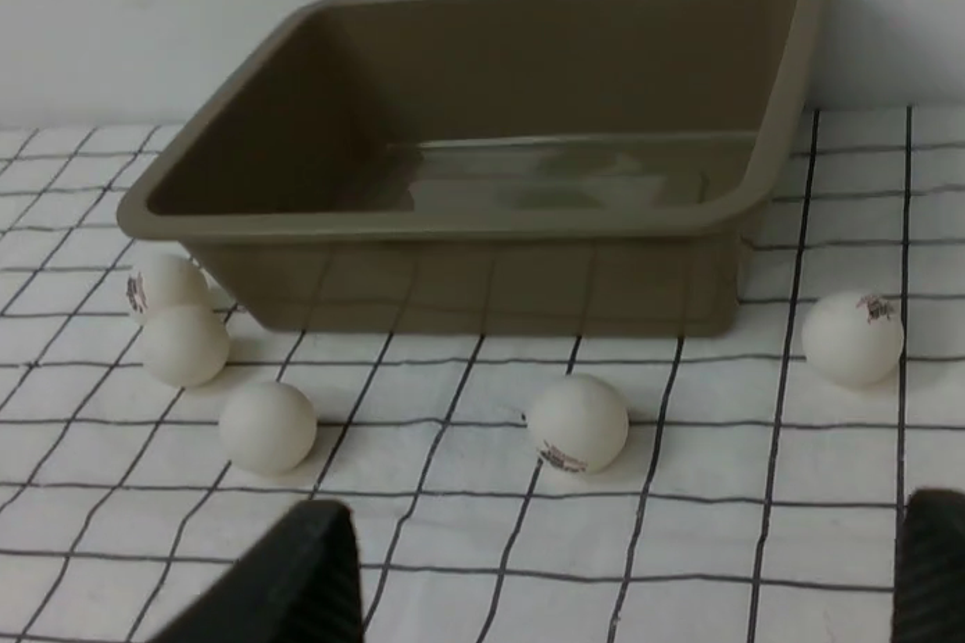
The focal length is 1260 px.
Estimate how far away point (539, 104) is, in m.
0.674
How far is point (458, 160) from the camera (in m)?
0.682
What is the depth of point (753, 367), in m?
0.520
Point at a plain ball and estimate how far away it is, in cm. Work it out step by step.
Position in the image: (854, 338)
Edges: (801, 339), (904, 339)
Size in pixels = 904 - 801 = 103 px
True size ≈ 3.9 cm
Depth = focal length · true size / size in pixels = 1260 · 3.9 / 103 = 47.7 cm
